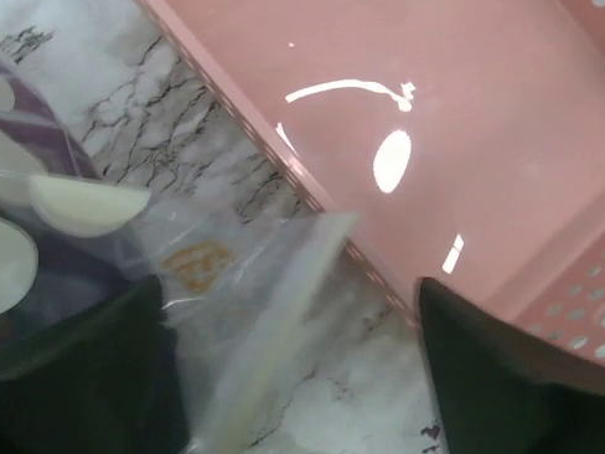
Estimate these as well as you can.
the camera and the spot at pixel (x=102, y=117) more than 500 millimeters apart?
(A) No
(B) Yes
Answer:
(A) No
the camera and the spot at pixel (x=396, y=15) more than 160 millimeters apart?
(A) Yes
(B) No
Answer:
(A) Yes
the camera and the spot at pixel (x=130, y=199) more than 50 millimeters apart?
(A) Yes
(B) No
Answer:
(A) Yes
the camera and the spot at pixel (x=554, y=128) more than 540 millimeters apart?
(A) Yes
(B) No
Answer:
(B) No
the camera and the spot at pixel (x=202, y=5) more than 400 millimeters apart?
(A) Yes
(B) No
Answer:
(B) No
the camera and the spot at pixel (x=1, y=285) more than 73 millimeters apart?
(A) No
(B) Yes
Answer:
(B) Yes
